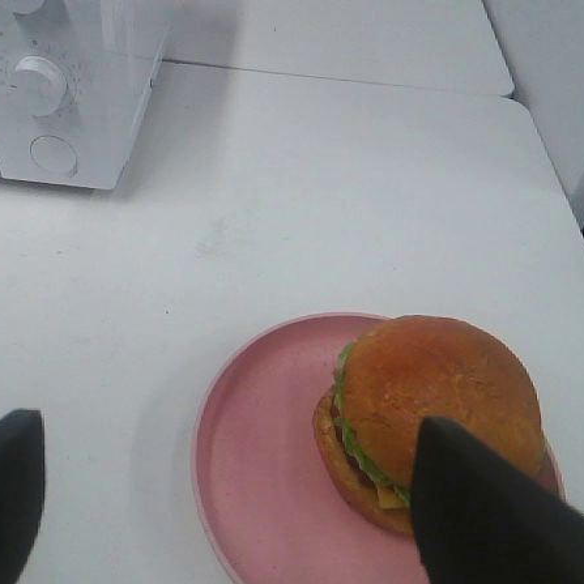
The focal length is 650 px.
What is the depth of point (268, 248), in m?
0.513
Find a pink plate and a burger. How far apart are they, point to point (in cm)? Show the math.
Pink plate: at (264, 459), depth: about 38.1 cm
Burger: at (433, 392), depth: about 31.3 cm
Offset in the image plane: about 9.2 cm
Depth offset = 38.1 - 31.3 = 6.8 cm
Distance = sqrt(offset in the image plane^2 + depth offset^2) = sqrt(9.2^2 + 6.8^2) = 11.4 cm
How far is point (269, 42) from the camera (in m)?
0.739
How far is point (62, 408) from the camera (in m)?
0.406
